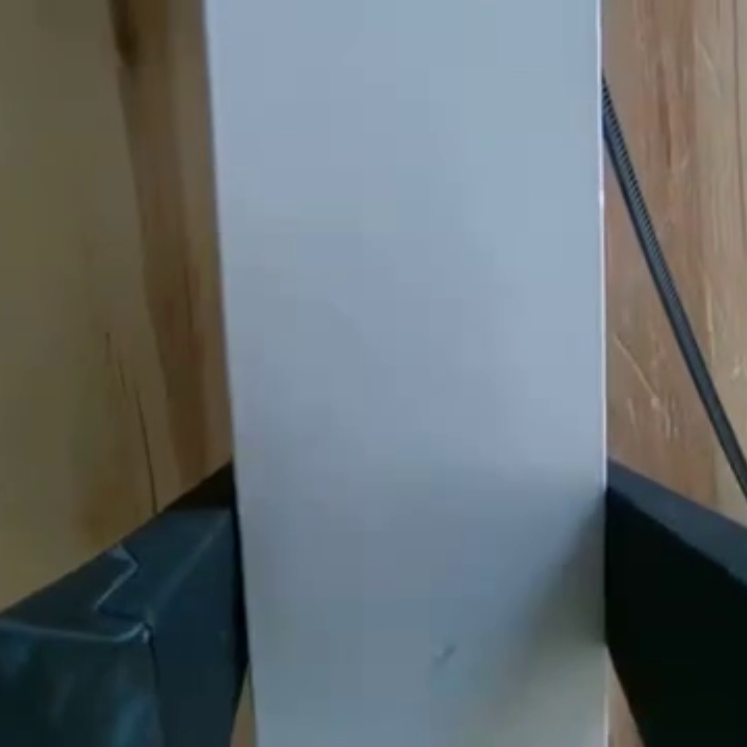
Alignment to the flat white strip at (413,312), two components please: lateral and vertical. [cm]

left: 0.5 centimetres / up: 3.4 centimetres

